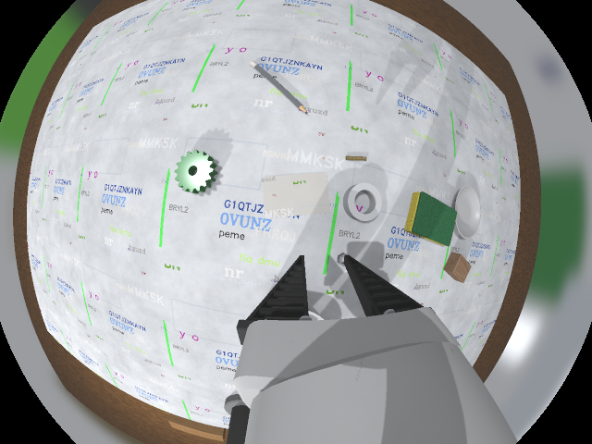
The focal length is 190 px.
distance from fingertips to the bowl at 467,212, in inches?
14.1
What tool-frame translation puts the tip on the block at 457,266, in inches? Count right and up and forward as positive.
+10.7, -3.3, +4.0
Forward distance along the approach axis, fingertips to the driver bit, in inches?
5.4
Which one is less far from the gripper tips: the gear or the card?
card
